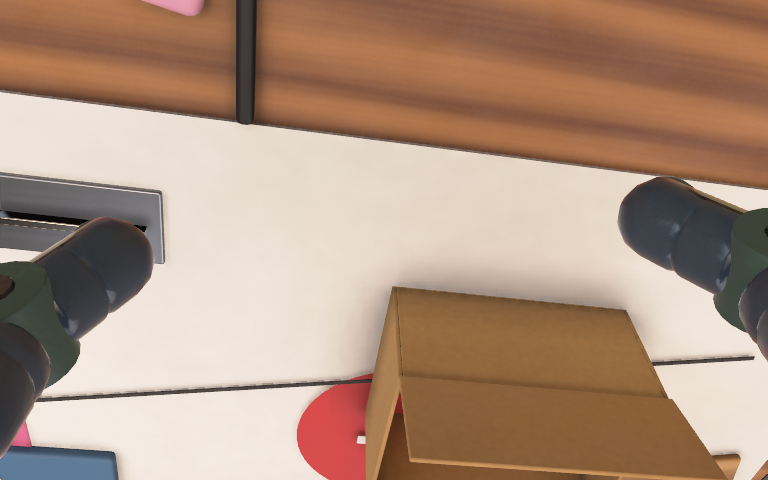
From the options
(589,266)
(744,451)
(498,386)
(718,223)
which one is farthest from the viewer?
(744,451)

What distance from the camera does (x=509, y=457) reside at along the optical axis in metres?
0.356

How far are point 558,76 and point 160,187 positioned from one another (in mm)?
256

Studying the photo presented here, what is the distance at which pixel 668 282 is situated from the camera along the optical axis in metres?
0.485

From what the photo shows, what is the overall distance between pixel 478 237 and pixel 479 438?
0.143m

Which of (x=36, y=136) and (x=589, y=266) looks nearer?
(x=36, y=136)

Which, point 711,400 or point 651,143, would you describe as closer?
point 651,143

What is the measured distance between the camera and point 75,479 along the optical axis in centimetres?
58.8

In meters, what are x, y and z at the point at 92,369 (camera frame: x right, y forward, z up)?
(-0.229, 0.520, -0.102)

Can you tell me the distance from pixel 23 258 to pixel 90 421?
17.4 cm

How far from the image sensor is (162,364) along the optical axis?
1.703 ft

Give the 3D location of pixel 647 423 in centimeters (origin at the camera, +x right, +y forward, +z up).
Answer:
(16.0, 40.0, -11.1)

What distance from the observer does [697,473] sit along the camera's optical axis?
367 mm

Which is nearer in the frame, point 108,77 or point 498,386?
point 108,77

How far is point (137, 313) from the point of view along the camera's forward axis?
486mm

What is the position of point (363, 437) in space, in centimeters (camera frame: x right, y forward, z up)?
(-1.8, 57.0, -17.0)

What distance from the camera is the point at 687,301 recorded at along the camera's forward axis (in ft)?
1.631

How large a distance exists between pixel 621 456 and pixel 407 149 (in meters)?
0.218

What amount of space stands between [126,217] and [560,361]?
0.993ft

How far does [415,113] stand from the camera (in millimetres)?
404

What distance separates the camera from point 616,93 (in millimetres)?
400

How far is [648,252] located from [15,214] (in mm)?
436

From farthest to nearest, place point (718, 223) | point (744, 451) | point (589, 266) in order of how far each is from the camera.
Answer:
point (744, 451) → point (589, 266) → point (718, 223)
